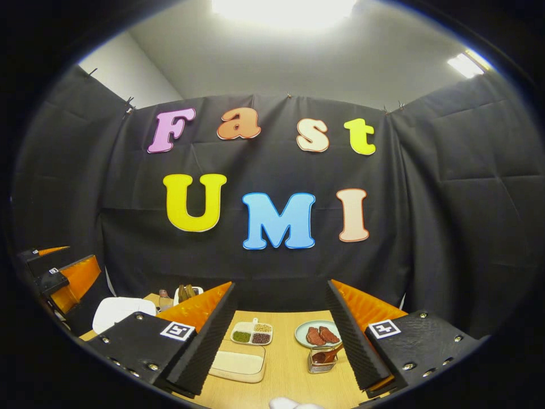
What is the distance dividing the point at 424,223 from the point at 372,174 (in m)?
0.44

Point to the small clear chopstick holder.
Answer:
(320, 367)

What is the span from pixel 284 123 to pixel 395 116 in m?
0.86

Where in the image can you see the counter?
(285,369)

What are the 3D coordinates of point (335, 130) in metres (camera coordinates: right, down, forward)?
(0.376, -0.510, 0.976)

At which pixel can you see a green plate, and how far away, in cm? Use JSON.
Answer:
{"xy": [304, 328], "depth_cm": 56.6}

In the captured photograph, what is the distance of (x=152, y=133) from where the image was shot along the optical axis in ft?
2.85

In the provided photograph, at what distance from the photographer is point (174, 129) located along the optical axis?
88.3 cm

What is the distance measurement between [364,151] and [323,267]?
782 mm

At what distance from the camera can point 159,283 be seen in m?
0.77

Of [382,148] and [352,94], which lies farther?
[352,94]

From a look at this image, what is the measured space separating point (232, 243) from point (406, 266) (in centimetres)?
93.2

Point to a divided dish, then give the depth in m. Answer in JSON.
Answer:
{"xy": [251, 333], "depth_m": 0.532}

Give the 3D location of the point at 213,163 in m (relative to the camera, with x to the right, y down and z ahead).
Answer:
(-0.297, -0.230, 0.862)

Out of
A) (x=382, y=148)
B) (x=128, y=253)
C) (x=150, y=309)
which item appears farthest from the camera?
(x=382, y=148)

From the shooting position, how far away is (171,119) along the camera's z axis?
2.936 feet

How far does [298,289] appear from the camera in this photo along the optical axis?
2.668 ft

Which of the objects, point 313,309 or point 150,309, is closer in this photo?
point 150,309

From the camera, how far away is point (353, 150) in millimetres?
957

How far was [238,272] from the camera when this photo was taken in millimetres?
810

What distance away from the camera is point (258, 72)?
1.61m
